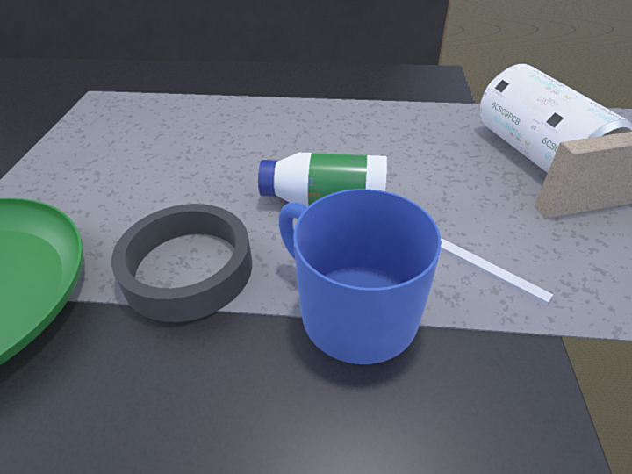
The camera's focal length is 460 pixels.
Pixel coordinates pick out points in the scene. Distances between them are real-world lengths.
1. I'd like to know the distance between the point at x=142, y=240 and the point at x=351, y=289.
7.3 inches
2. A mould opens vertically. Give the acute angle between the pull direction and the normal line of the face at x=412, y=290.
90°
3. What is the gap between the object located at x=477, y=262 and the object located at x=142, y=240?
5.4 inches
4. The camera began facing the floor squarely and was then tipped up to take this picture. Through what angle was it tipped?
46°
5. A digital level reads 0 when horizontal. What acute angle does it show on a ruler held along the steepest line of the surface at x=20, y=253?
0°
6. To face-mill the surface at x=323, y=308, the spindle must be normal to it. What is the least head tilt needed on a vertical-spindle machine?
89°
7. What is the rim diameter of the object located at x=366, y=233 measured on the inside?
3.1 inches
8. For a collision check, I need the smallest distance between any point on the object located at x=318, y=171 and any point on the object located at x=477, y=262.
1.9 inches
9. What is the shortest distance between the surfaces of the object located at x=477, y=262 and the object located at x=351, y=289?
1.9 inches
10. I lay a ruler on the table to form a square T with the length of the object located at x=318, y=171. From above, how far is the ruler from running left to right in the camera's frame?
83°
